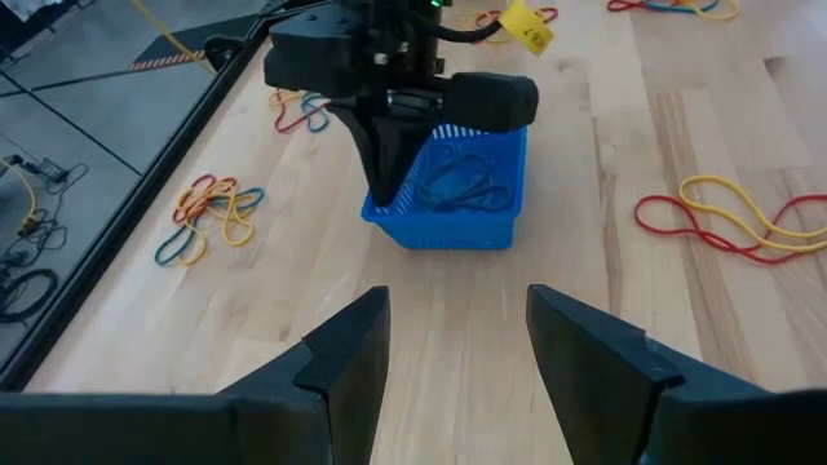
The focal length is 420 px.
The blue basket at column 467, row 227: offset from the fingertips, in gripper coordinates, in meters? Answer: 0.024 metres right / 0.038 metres down / 0.178 metres forward
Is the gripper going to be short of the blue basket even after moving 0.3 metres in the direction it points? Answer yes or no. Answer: no
